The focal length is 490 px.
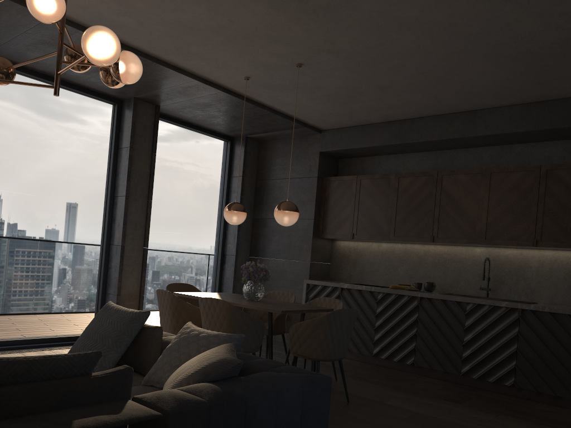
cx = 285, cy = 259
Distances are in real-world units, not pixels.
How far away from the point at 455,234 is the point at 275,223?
8.84 ft

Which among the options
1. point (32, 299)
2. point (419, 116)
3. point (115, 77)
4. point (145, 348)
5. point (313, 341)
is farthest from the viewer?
point (419, 116)

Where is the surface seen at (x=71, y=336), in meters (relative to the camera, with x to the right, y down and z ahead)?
(-2.52, 0.91, 5.81)

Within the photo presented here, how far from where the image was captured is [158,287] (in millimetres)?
6738

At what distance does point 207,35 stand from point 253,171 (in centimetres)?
345

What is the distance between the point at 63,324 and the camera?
576 centimetres

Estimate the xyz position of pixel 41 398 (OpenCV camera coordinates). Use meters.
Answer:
(-0.85, 0.49, 1.72)

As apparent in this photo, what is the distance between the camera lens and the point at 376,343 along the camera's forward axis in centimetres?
607

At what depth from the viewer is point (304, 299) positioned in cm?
679

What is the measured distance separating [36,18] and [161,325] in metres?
2.71

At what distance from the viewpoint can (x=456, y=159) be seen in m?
6.13

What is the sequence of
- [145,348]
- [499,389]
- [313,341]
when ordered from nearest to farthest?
[145,348], [313,341], [499,389]

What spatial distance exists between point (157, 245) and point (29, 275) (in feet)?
5.55

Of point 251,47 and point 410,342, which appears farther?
point 410,342

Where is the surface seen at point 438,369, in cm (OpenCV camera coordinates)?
(172, 125, 556)

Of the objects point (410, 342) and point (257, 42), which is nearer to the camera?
point (257, 42)

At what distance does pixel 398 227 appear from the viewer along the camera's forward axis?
6.21 metres

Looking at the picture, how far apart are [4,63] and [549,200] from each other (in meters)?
5.02

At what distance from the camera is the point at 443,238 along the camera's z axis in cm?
582

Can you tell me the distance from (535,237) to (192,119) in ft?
14.8

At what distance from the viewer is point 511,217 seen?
5350 mm

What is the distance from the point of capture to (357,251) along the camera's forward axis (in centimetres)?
698

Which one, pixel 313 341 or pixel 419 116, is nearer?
pixel 313 341
